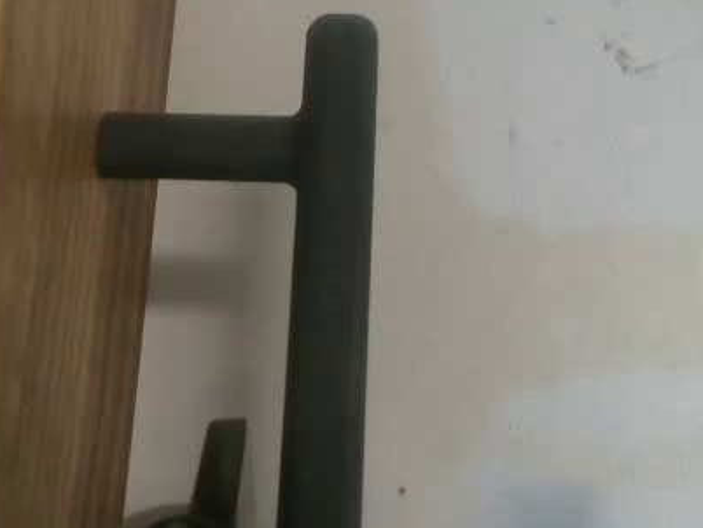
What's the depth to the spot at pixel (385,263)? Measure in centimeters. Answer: Roughly 27.0 cm from the viewpoint.
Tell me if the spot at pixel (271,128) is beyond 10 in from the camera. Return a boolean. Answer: False
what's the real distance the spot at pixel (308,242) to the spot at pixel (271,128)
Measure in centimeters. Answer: 2.7 cm or so.
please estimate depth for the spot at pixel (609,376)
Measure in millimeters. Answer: Looks like 259 mm.
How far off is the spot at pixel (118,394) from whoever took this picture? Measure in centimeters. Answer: 24.5 cm from the camera.
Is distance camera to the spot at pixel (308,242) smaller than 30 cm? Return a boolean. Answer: True
